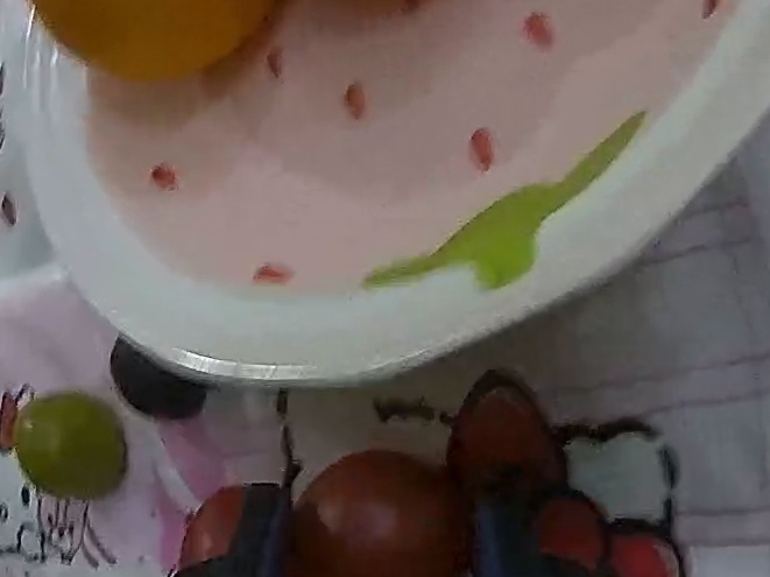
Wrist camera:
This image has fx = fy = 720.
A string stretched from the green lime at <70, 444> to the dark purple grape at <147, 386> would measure 3.2 cm.
